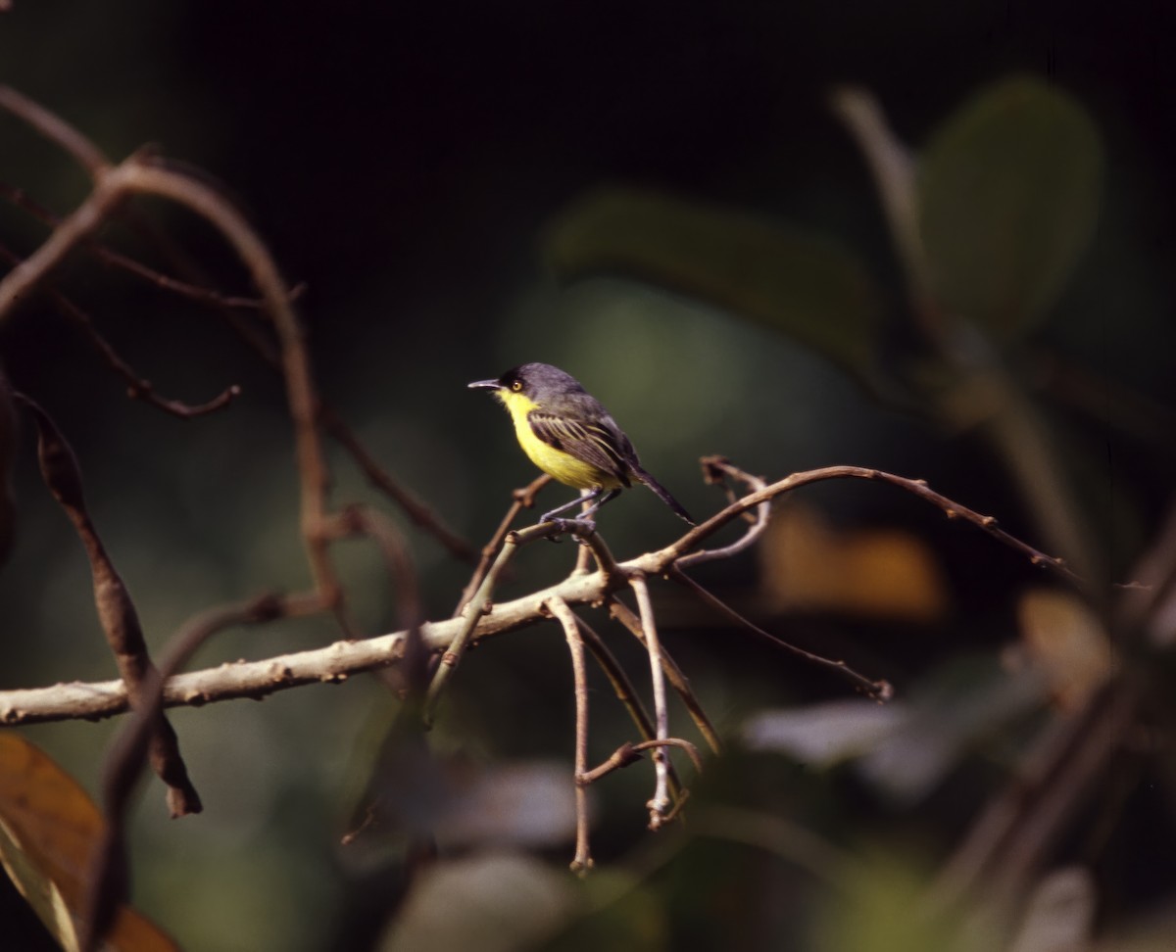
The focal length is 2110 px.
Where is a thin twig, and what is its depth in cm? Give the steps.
Position in the image: (112, 607)
Edges: (17, 393), (189, 812)
Size in pixels = √((189 − 17)² + (812 − 393)²) = 453 px
True size ≈ 13.8 cm
Distance from the camera = focal length × true size ÷ size in pixels = 2110 × 13.8 ÷ 453 = 64.3 cm
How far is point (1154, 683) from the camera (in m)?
0.450
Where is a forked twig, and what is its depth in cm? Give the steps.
Position in the image: (582, 728)
Edges: (561, 598), (587, 871)
Size in pixels = √((587 − 561)² + (871 − 598)²) = 274 px
True size ≈ 7.9 cm
Distance from the camera = focal length × true size ÷ size in pixels = 2110 × 7.9 ÷ 274 = 60.8 cm
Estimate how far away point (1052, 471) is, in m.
0.490
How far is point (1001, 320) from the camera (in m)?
0.548
